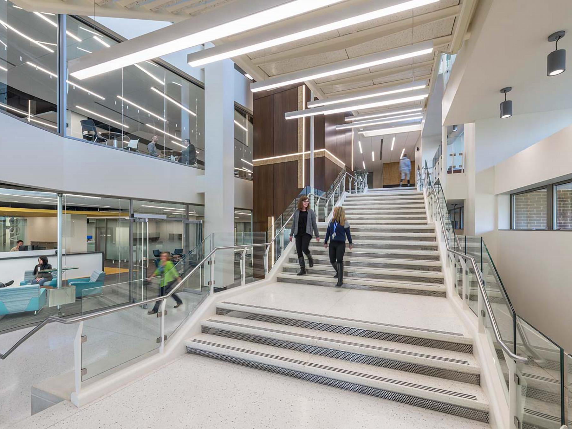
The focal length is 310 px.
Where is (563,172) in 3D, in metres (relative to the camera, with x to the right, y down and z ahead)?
(4.60, -0.70, 5.21)

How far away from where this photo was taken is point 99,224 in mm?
7623

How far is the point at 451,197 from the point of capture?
940cm

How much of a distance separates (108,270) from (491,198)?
10.2m

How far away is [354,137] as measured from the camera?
17081mm

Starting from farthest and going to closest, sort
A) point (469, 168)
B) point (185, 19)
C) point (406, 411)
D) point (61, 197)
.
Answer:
point (469, 168)
point (61, 197)
point (185, 19)
point (406, 411)

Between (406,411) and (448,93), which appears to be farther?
(448,93)

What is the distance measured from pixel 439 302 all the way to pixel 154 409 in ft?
13.1

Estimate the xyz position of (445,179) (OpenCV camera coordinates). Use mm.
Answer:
(4861, -1064, 9519)

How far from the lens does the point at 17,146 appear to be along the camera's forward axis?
553cm

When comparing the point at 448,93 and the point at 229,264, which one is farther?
the point at 448,93

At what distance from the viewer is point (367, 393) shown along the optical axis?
9.81 feet

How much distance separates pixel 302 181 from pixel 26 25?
8.30 m

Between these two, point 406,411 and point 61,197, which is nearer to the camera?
point 406,411

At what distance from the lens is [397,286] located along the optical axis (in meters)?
5.30

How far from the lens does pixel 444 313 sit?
13.5 feet

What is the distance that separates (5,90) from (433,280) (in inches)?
342

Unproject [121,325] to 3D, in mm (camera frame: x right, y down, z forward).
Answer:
(-1845, 1244, 3415)

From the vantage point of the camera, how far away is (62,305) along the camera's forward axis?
20.9 ft

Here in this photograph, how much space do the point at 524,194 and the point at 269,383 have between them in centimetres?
725

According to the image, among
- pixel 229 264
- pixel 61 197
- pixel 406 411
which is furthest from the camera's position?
pixel 61 197

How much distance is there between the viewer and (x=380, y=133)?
1468 centimetres

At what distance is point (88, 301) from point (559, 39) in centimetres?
758
